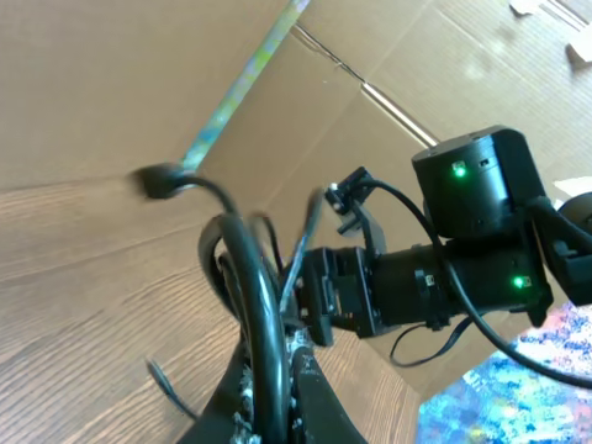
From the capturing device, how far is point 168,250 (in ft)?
2.49

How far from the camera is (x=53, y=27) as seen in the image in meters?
0.50

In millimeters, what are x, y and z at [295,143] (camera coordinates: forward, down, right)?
(943, -184, -2)

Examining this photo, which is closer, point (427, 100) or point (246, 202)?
point (427, 100)

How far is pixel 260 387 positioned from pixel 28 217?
67.5cm

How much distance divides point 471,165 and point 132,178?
767mm

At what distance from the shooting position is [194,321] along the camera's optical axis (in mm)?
668

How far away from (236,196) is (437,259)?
2.611 feet

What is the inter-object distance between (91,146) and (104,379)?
16.26 inches

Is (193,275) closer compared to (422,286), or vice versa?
(422,286)

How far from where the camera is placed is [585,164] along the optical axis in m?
0.73

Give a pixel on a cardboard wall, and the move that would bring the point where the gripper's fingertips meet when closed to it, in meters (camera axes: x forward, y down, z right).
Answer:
(36, 88), offset (0.442, -0.218, -0.354)

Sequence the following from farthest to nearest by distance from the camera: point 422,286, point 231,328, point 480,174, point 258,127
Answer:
1. point 258,127
2. point 231,328
3. point 422,286
4. point 480,174

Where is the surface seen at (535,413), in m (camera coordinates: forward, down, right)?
(0.855, 0.406, 0.507)

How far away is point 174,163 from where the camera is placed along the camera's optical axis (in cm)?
97.3

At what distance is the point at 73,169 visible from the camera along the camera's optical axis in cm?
70.9

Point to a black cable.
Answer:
[258, 296]

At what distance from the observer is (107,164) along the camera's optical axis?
0.78m

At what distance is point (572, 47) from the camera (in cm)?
71.1
